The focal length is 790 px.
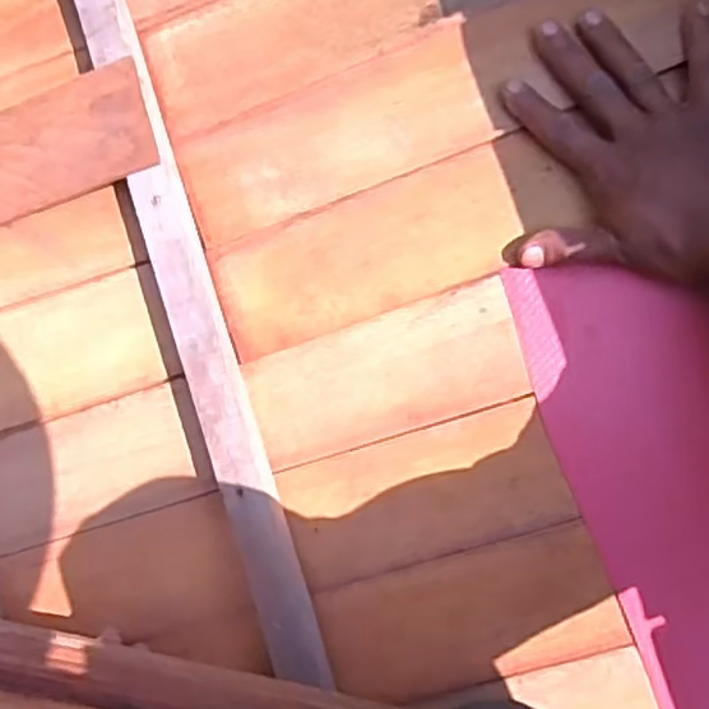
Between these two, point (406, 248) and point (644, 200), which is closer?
point (644, 200)

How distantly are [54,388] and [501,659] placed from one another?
354 millimetres

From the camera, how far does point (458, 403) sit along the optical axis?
20.65 inches

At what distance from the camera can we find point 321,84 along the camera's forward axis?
1.805 ft

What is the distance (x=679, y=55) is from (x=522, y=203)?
0.128 meters

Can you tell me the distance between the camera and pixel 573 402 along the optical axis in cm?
52.7

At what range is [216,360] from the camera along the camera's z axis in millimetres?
512

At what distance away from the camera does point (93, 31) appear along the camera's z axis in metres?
0.555

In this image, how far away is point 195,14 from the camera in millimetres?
563

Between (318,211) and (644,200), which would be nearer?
(644,200)

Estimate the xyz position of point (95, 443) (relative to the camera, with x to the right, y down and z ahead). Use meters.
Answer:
(-0.181, 0.062, 0.542)

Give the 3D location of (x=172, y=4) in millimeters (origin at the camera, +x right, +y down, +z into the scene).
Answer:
(-128, -244, 566)

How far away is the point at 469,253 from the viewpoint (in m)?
0.531

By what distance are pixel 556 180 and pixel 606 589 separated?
0.857 ft

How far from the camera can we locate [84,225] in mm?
553

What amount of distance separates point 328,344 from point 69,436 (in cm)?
19.4

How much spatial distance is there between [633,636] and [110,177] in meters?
0.451

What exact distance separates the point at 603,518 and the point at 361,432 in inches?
6.72

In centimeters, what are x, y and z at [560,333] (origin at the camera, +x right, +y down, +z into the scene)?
(13.4, -1.3, 52.5)

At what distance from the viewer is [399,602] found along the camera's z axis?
20.04 inches
